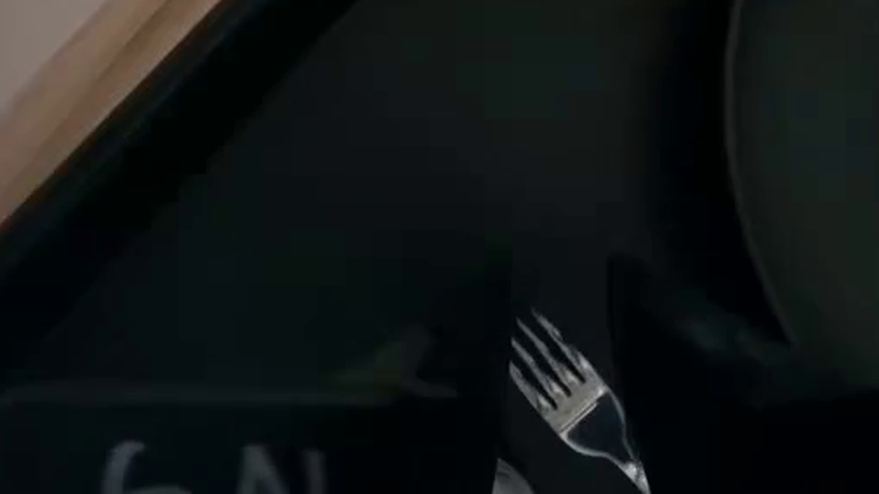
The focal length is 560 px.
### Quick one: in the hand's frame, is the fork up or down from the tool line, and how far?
2.7 in down

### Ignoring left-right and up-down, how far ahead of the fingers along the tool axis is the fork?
2.2 in

